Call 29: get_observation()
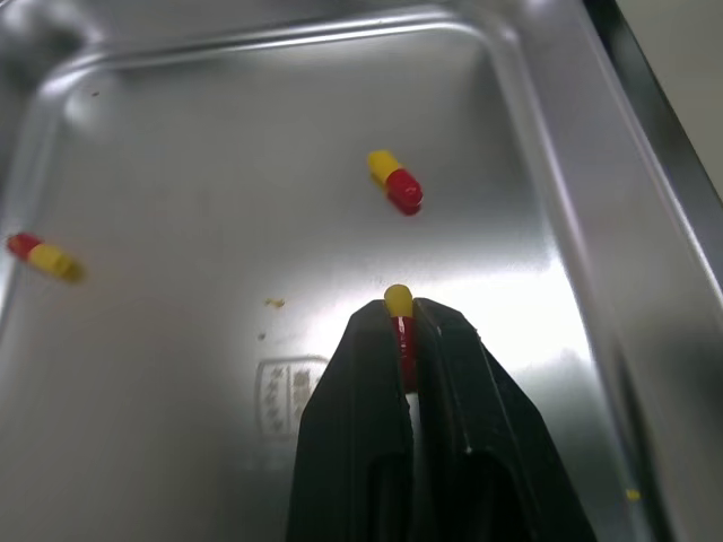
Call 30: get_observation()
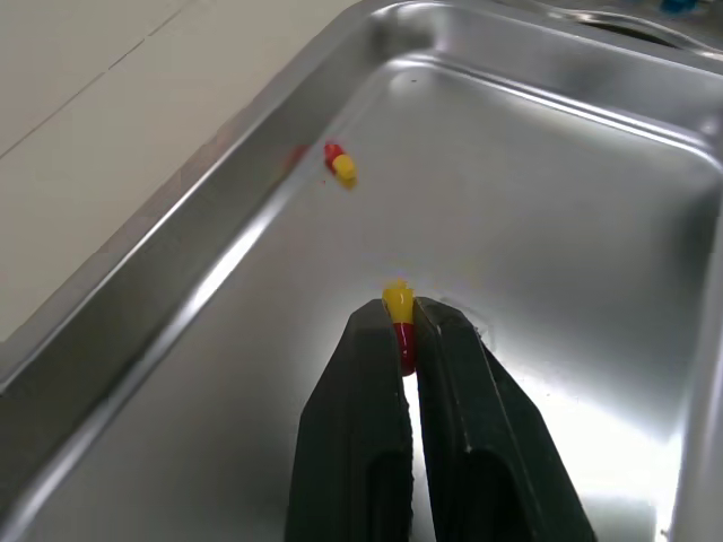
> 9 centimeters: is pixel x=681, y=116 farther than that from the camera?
Yes.
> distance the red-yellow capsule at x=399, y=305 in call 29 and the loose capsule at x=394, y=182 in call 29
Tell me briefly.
Around 3.9 centimeters, point to point.
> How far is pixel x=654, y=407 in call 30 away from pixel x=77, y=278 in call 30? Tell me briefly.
roughly 19.3 centimeters
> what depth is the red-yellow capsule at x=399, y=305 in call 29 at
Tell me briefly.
The depth is 9.9 centimeters.
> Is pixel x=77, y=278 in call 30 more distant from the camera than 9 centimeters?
Yes.
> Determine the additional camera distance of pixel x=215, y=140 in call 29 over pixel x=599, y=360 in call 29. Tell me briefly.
Around 4.0 centimeters, I think.
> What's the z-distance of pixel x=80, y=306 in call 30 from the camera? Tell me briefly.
The camera is 13.8 centimeters from pixel x=80, y=306 in call 30.
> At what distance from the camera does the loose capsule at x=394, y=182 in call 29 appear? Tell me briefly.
Around 12.2 centimeters.
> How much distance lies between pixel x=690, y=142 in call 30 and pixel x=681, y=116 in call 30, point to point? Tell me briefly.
It's about 1.2 centimeters.
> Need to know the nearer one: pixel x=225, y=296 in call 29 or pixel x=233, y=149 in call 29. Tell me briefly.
The nearer one is pixel x=225, y=296 in call 29.
